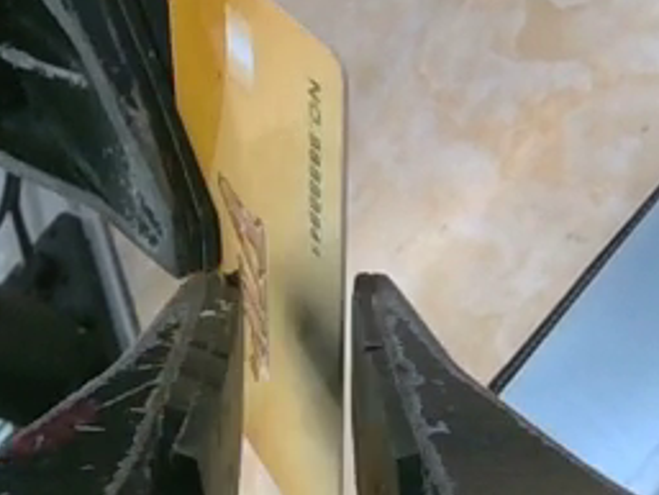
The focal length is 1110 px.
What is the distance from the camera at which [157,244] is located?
17.8cm

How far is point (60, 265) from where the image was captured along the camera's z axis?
0.612 m

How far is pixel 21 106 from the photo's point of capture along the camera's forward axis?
21.4 centimetres

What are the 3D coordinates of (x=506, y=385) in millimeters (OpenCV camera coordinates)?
(59, 46, 380)

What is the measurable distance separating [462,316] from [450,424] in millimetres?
321

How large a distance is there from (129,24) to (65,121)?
1.25 inches

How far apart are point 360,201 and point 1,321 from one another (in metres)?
0.184

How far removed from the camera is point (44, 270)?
2.034 feet

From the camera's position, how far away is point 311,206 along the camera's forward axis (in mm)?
140

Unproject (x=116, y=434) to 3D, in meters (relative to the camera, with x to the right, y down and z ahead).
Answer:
(-0.017, 0.015, 0.092)

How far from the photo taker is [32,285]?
0.621 meters

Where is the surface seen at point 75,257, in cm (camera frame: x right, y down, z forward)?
(-13.8, 0.5, 60.6)

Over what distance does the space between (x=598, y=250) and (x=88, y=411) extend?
306mm

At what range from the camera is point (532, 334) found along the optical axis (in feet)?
1.257

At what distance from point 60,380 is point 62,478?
47.9cm

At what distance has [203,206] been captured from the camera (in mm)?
172

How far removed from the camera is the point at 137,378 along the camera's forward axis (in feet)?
0.351
